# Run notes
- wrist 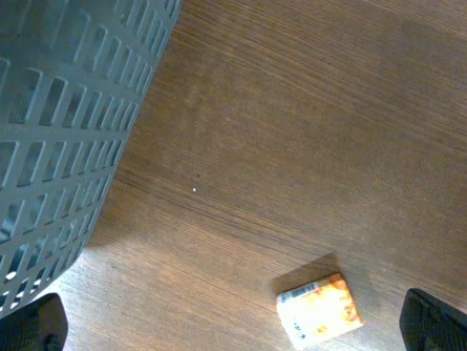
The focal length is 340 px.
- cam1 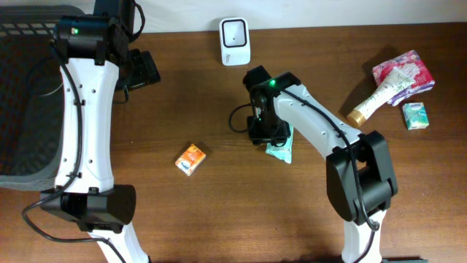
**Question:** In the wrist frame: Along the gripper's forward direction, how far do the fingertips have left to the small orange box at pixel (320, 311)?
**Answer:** about 18.9 cm

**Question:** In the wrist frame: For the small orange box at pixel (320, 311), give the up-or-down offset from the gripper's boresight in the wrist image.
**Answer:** down 19.3 cm

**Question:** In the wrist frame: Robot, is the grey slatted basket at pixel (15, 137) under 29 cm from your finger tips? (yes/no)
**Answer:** yes

